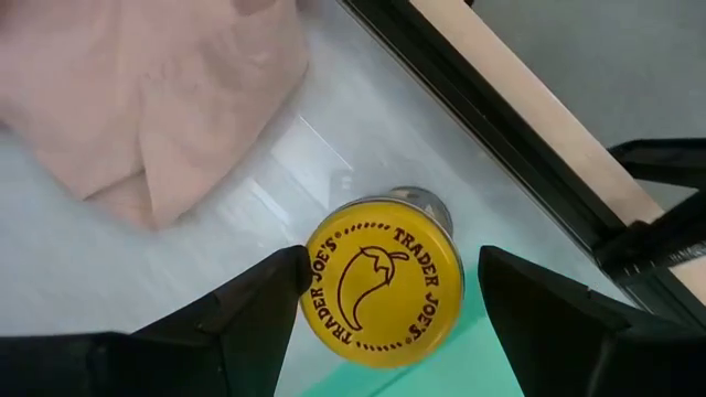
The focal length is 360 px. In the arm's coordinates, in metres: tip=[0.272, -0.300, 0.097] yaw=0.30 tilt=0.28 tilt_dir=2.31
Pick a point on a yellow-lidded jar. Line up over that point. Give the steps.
Yellow-lidded jar: at (382, 280)
Going straight down, the gripper lands at: (394, 260)
Error right in the picture ≈ -0.003 m
Error up in the picture ≈ -0.003 m
Picture right, in the arm's axes = (cos(yaw), sin(yaw)) = (cos(0.30), sin(0.30)) = (0.955, 0.296)
Picture up, in the arm's axes = (-sin(yaw), cos(yaw)) = (-0.296, 0.955)
Move = error right * picture right + error up * picture up = -0.003 * (0.955, 0.296) + (-0.003) * (-0.296, 0.955) = (-0.002, -0.004) m
New position = tip + move = (0.272, -0.300) + (-0.002, -0.004) = (0.270, -0.304) m
Distance to move = sqrt((-0.002)^2 + (-0.004)^2) = 0.004 m
Lined up before moving (within 0.02 m)? 0.004 < 0.02, so yes
